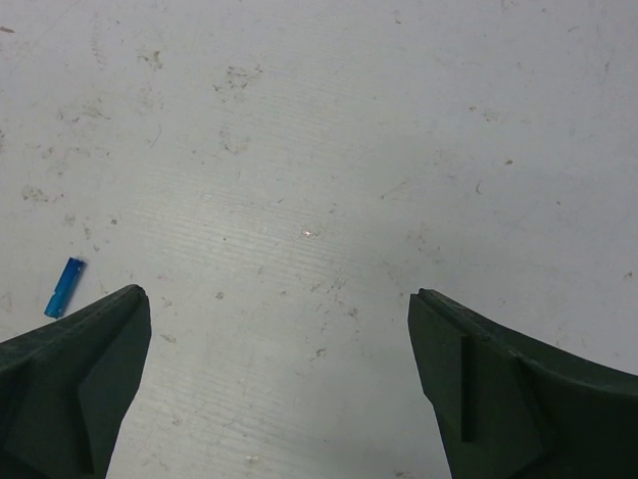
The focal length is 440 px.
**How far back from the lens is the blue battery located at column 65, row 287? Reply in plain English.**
The camera sees the blue battery located at column 65, row 287 at a depth of 292 mm.

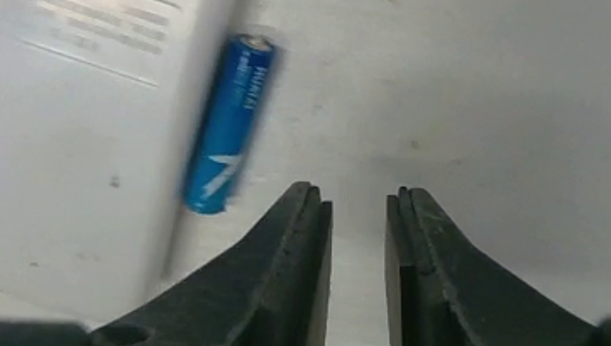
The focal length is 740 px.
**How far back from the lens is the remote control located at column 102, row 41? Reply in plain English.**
The camera sees the remote control located at column 102, row 41 at a depth of 154 mm.

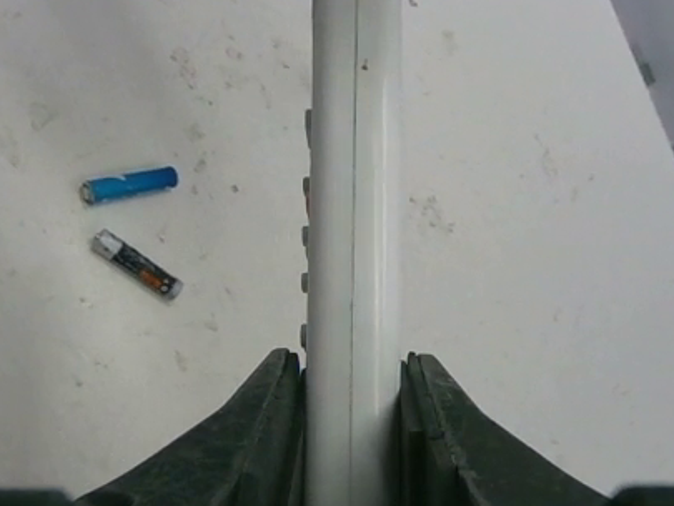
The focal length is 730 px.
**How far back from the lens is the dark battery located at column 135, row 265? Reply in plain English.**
The camera sees the dark battery located at column 135, row 265 at a depth of 314 mm.

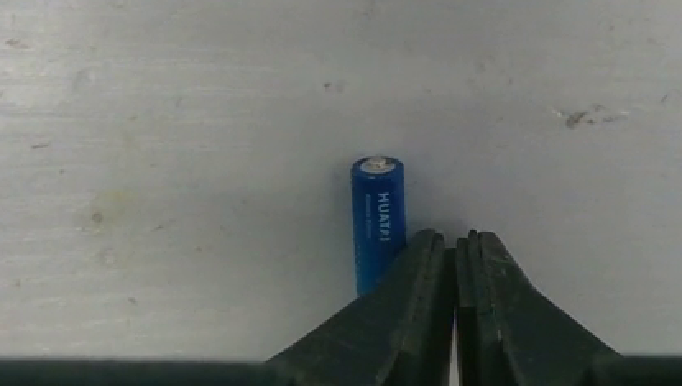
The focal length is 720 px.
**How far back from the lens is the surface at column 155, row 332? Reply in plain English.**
The camera sees the surface at column 155, row 332 at a depth of 154 mm.

